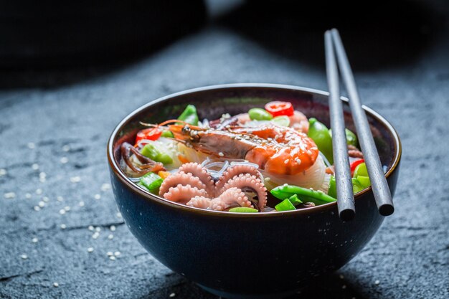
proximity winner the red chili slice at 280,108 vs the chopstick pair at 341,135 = chopstick pair
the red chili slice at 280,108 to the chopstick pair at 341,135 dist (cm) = 8.2
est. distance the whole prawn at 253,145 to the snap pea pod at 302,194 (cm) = 4.5
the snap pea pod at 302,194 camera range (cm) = 44.2
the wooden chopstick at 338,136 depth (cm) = 44.8
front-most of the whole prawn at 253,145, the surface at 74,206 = whole prawn at 253,145
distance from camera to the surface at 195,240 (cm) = 42.3
